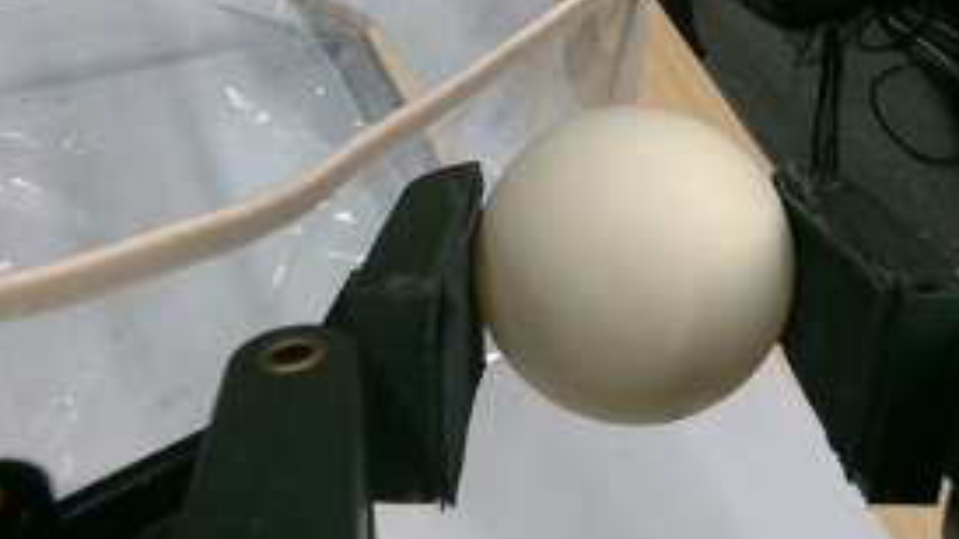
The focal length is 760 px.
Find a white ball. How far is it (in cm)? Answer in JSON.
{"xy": [635, 243], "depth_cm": 8.2}
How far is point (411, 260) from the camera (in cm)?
7.7
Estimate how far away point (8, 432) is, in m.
0.280
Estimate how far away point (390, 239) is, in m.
0.082
